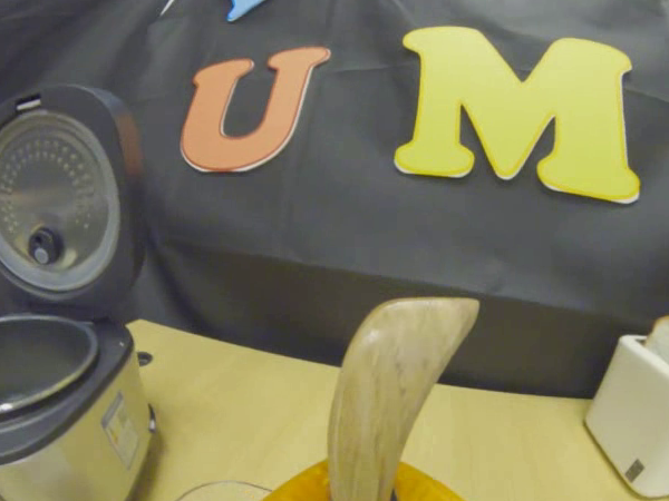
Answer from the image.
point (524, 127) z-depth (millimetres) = 449
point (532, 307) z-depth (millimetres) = 455
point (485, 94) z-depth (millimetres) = 474
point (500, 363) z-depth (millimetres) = 489
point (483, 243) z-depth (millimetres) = 483
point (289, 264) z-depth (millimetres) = 619
